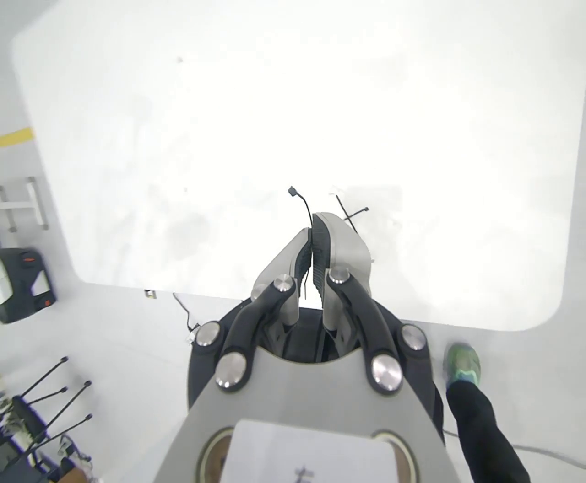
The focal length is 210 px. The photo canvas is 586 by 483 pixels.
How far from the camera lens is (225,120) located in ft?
1.049

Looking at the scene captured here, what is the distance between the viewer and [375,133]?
0.249 m

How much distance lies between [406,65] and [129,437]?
12.373 ft

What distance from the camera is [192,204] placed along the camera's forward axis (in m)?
0.376

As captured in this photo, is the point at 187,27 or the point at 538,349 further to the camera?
the point at 538,349

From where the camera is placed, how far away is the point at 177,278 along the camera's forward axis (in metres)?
0.429

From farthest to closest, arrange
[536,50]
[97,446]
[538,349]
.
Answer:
[97,446], [538,349], [536,50]

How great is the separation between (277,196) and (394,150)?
6.82 inches

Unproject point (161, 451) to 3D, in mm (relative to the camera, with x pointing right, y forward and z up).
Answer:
(-1462, 1990, -2215)

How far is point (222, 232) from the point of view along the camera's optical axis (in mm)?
364

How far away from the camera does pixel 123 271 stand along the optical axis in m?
0.487

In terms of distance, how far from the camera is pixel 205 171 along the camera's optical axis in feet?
1.155

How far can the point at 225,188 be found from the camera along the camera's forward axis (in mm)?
344

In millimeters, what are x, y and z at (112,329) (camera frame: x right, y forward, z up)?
(-1810, 1867, -945)

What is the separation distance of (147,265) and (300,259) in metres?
0.506

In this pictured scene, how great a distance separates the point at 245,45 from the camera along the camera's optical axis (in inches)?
11.18

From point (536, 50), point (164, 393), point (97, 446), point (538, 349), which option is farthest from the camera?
point (97, 446)

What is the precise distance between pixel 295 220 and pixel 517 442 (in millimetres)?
1432

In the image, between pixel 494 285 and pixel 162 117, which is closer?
pixel 494 285

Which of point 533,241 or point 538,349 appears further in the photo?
point 538,349

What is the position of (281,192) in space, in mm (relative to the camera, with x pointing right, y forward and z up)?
(-44, 309, 50)

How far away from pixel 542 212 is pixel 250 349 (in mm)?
300

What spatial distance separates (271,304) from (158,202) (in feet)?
1.466
